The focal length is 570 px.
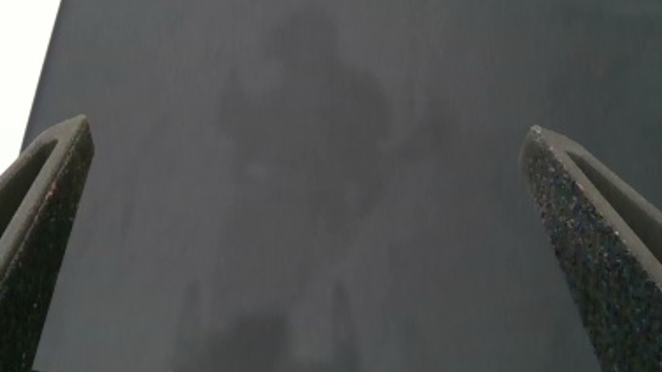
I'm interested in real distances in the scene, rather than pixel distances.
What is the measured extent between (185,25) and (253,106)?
8.9 centimetres

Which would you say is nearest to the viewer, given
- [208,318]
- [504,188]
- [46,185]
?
[46,185]

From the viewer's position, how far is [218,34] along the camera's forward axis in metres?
0.447

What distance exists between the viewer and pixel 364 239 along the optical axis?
1.418 ft

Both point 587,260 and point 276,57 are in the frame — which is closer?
point 587,260

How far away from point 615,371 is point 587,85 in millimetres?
410

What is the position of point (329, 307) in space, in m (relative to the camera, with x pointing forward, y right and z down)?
(0.422, -0.003, 0.088)

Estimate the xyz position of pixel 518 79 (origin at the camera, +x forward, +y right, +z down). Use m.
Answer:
(0.461, 0.144, -0.084)

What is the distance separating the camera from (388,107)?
449 mm

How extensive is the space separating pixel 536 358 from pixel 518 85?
8.00 inches

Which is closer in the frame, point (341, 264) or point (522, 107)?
point (341, 264)

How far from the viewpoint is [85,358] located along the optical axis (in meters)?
0.400

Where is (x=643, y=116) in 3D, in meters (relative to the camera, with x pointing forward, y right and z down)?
(0.464, 0.236, -0.054)

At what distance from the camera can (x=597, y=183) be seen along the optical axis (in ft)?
0.364

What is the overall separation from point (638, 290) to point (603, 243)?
11 millimetres

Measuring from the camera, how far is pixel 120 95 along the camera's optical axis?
432 mm

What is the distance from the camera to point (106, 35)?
0.438 meters

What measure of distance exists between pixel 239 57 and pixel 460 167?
0.191 meters

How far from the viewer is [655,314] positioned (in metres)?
0.088

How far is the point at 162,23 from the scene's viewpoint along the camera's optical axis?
1.456 ft

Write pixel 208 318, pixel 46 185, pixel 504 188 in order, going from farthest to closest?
1. pixel 504 188
2. pixel 208 318
3. pixel 46 185

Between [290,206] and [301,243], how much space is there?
2.9cm

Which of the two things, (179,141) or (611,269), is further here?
(179,141)
